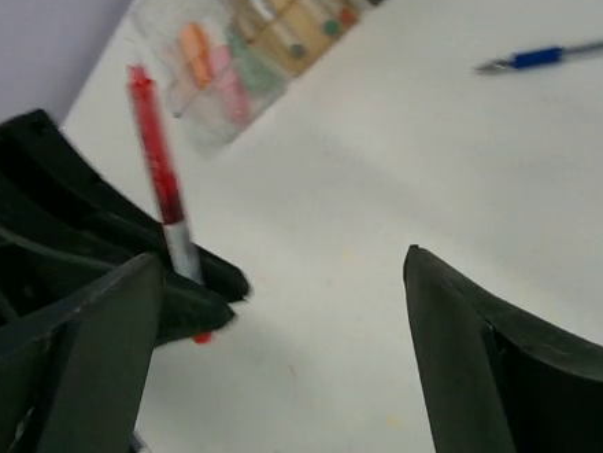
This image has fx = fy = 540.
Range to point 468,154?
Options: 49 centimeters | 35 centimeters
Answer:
35 centimeters
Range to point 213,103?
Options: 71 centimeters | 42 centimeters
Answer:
42 centimeters
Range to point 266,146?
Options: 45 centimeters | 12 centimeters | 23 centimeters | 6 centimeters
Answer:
45 centimeters
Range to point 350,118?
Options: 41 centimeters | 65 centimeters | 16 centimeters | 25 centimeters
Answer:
41 centimeters
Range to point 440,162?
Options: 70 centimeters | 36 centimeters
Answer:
36 centimeters
